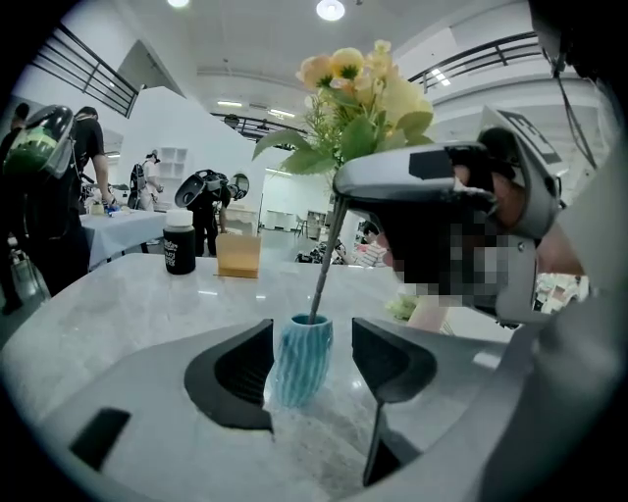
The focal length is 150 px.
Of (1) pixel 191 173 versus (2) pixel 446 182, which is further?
(1) pixel 191 173

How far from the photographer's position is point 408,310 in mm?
301

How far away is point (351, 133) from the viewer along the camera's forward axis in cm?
10.5

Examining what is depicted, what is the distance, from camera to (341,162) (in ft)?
0.374

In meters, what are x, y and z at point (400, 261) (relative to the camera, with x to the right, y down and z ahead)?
(0.076, 0.013, 0.119)

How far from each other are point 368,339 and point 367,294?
403 millimetres

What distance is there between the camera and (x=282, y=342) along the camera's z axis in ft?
0.334

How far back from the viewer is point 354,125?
0.333 ft

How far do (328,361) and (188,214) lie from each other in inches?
16.78

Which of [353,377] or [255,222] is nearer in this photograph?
[353,377]

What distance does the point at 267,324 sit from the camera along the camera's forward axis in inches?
2.50

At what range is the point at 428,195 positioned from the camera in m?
0.085

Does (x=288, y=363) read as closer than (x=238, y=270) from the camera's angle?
Yes

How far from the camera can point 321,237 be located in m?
5.560

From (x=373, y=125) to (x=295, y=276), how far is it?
16.68 inches

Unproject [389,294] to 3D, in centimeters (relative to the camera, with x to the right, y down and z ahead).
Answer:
(24.2, 15.6, 43.9)

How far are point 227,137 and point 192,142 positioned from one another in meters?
0.750
